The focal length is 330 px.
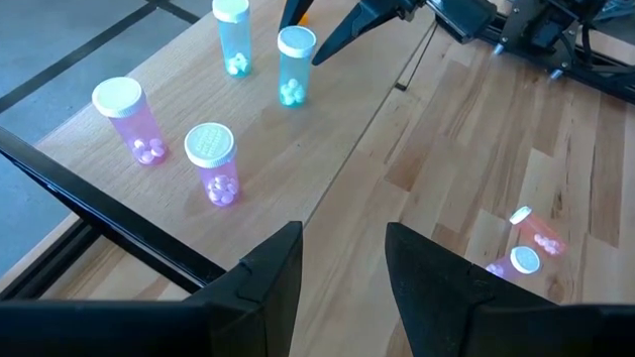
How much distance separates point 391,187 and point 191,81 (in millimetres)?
264

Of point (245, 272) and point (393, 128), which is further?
point (393, 128)

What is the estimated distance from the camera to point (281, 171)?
24.5 centimetres

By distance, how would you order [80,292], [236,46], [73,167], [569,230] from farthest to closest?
[569,230] > [80,292] > [236,46] > [73,167]

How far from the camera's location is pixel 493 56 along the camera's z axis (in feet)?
1.890

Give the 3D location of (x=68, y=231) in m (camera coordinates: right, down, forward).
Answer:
(-0.258, 0.055, 0.336)

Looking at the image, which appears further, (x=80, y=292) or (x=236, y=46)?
(x=80, y=292)

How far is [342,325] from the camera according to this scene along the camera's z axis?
334 mm

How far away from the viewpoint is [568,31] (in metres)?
0.548

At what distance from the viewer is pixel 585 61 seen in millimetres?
554

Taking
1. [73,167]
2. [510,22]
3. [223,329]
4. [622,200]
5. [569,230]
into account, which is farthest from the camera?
[510,22]

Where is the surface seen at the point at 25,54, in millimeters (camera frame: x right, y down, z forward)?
(-1378, -584, 1546)

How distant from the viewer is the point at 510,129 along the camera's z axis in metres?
0.491

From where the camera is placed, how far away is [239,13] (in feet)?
0.781

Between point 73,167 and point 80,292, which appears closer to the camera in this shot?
point 73,167

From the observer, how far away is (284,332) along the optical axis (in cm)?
7.4

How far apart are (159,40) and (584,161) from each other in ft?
6.063

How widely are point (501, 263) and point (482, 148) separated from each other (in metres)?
0.177

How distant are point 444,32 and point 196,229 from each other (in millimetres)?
577

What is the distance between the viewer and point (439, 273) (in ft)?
0.230

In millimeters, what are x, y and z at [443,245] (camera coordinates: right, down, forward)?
(151, 80, 387)

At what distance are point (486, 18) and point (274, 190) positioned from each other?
183 millimetres

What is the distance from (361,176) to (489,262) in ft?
0.599
